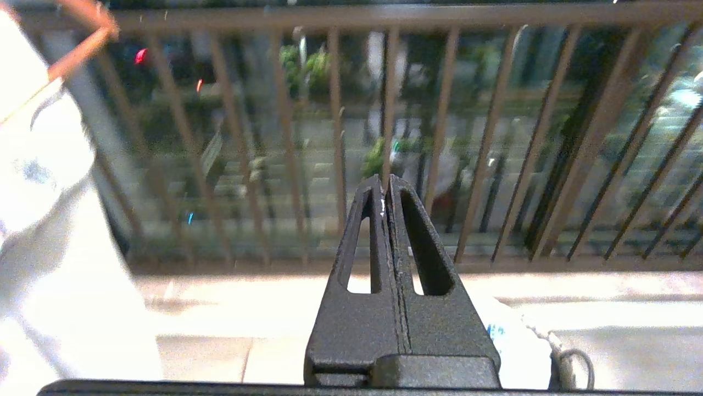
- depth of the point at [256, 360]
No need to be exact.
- 1.25 m or so.
